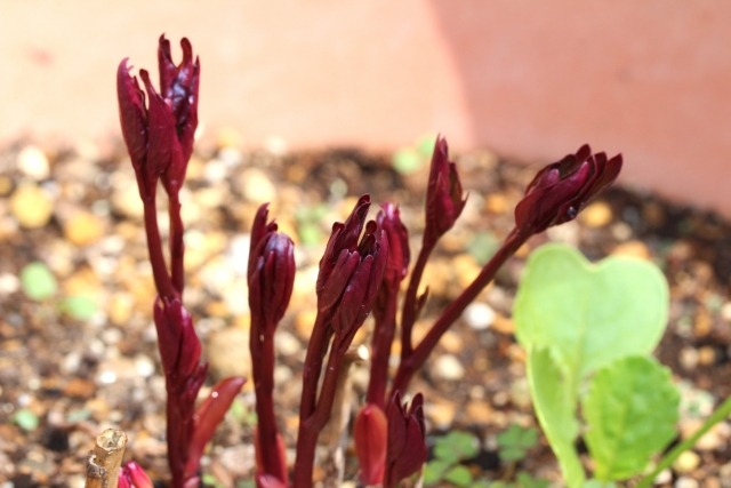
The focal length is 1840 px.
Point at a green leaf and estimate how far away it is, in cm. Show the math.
Location: (589, 309)
Endpoints: (515, 305), (667, 313)
Span in pixels = √((667 - 515)² + (313 - 305)²) = 152 px
Physical span ≈ 3.4 cm
Distance from the camera = focal length × physical span / span in pixels = 1840 × 3.4 / 152 = 41.2 cm
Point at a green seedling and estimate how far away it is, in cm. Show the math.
Location: (49, 289)
Endpoints: (21, 271), (91, 316)
Span in pixels = √((91 - 21)² + (316 - 271)²) = 83 px
Physical span ≈ 2.0 cm
Distance from the camera = focal length × physical span / span in pixels = 1840 × 2.0 / 83 = 44.3 cm
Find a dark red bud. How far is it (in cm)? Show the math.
Location: (181, 90)
Endpoints: (163, 36), (189, 158)
Span in pixels = √((189 - 163)² + (158 - 36)²) = 125 px
Physical span ≈ 2.2 cm
Distance from the camera = focal length × physical span / span in pixels = 1840 × 2.2 / 125 = 32.4 cm
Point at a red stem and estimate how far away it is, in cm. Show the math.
Location: (456, 311)
Endpoints: (391, 393), (520, 232)
Span in pixels = √((520 - 391)² + (393 - 232)²) = 206 px
Physical span ≈ 3.7 cm
Distance from the camera = focal length × physical span / span in pixels = 1840 × 3.7 / 206 = 33.0 cm
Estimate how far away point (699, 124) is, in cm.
48.2
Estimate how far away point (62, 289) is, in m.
0.445
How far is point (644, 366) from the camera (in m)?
0.378
